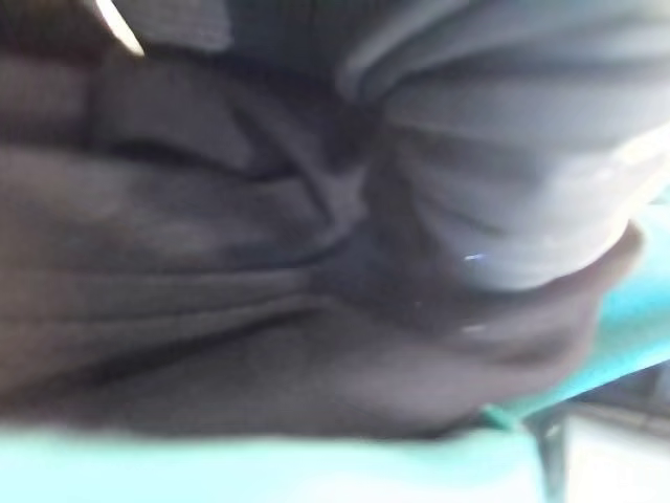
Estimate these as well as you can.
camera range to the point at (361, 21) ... 6 cm
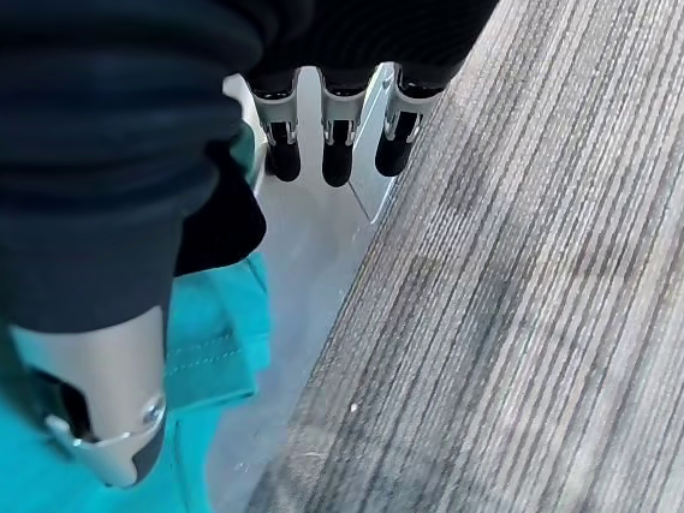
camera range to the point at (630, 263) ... 26 cm
